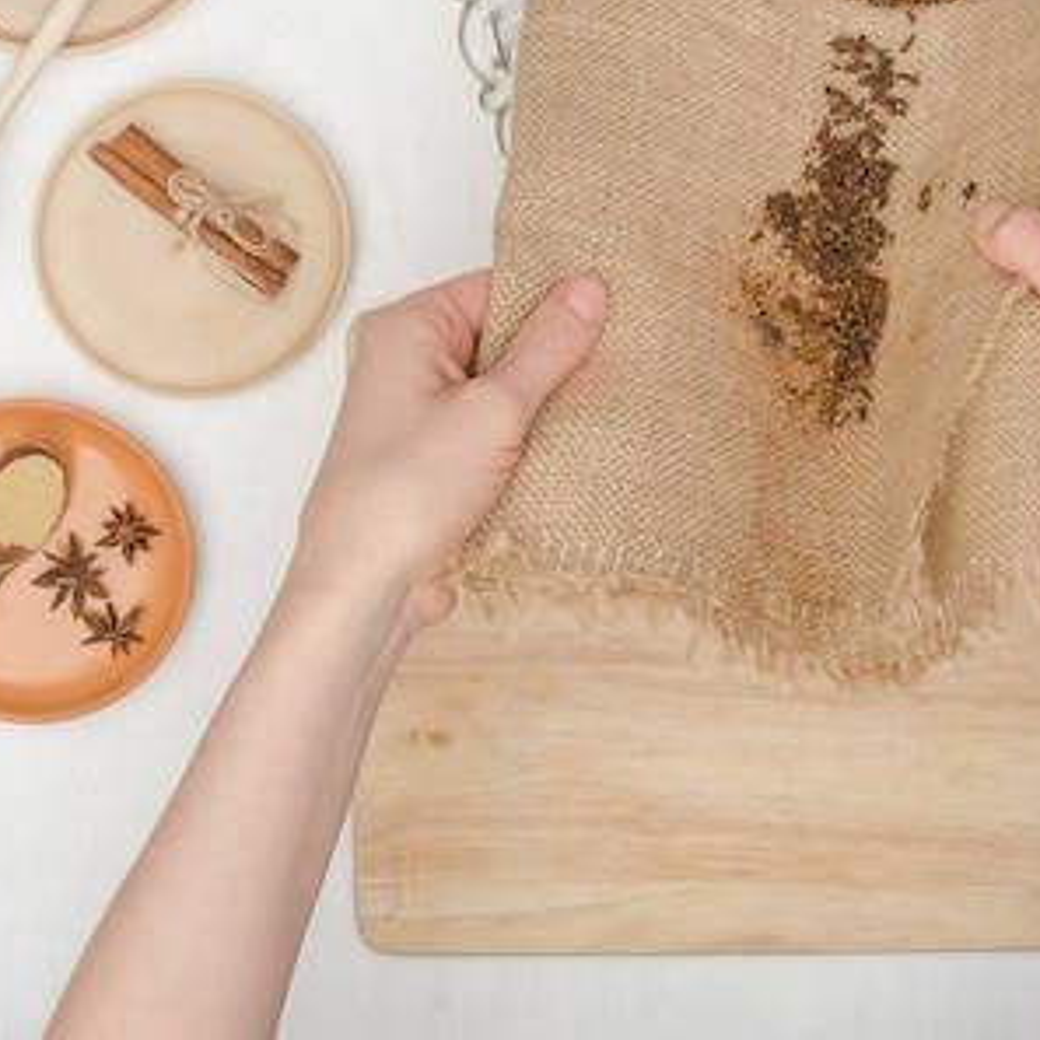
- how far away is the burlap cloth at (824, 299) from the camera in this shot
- The camera is 93.7 cm from the burlap cloth at (824, 299).
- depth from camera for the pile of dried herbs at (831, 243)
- 93.7 cm or so.
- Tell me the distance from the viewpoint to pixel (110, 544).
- I'd estimate 101.4 cm.
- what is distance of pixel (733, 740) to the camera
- Somewhere near 98.7 cm.
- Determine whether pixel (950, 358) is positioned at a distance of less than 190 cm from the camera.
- Yes.
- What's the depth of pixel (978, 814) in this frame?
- About 99.4 cm.
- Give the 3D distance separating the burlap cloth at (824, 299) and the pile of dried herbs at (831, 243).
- Straight line: 1.9 cm.
